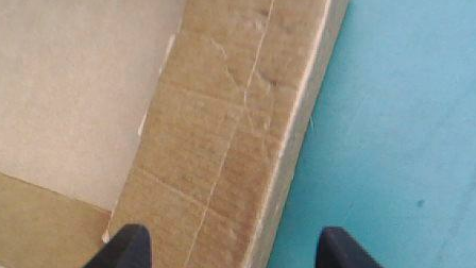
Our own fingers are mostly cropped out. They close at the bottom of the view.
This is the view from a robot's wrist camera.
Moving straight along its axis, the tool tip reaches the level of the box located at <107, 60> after 22 centimetres.
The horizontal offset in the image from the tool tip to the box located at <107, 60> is 8 centimetres left.
